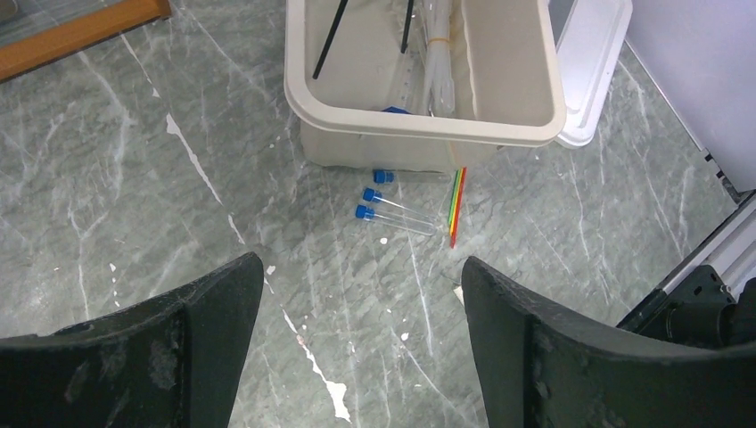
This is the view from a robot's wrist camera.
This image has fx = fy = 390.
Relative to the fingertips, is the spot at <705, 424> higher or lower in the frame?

Lower.

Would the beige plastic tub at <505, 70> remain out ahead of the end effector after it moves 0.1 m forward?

Yep.

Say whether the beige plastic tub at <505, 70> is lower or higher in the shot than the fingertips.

Higher.

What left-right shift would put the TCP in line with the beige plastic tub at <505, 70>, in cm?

right 12.3

